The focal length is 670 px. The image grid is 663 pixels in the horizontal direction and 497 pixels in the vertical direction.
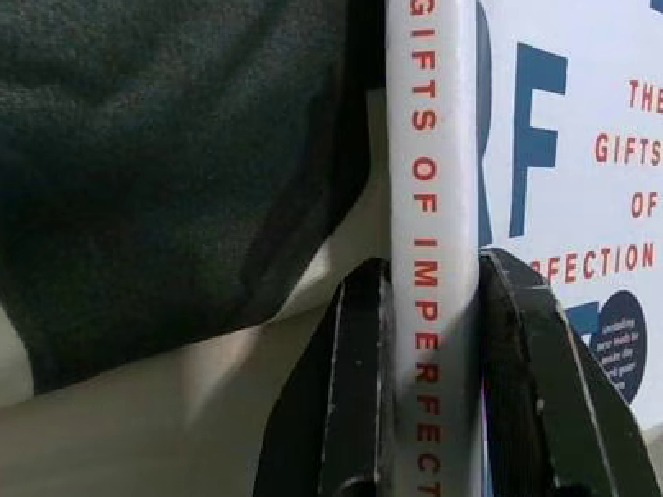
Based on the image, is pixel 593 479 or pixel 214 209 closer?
pixel 593 479

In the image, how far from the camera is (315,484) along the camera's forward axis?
0.068 m

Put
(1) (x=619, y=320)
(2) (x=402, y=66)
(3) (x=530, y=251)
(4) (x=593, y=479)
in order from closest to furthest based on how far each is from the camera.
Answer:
1. (4) (x=593, y=479)
2. (2) (x=402, y=66)
3. (3) (x=530, y=251)
4. (1) (x=619, y=320)

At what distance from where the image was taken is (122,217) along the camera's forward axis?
0.285 ft

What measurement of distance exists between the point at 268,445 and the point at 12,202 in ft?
0.127

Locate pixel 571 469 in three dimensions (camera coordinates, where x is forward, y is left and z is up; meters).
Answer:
(0.066, -0.024, -0.022)

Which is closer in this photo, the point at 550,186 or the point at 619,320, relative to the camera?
the point at 550,186

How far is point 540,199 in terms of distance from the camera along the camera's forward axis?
0.425 ft

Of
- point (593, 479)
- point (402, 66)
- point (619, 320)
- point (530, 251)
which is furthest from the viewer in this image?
point (619, 320)

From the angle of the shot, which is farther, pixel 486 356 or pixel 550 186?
pixel 550 186

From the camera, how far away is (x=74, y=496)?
0.096m

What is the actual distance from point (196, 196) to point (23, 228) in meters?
0.023

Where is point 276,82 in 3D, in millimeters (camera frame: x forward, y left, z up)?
(97, 8, 24)

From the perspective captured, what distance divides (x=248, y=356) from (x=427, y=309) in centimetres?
3.3

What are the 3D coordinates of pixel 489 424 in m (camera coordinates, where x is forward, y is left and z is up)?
(0.089, -0.021, -0.023)

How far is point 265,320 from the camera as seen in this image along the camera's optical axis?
11.0 cm

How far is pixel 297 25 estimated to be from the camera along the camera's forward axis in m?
0.095

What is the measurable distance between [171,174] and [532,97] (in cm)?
6.9

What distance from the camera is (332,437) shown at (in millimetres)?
71

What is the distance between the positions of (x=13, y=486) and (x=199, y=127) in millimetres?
51

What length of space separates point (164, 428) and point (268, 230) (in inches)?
1.28

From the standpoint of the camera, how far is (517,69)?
0.117 m

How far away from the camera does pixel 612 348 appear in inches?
6.37
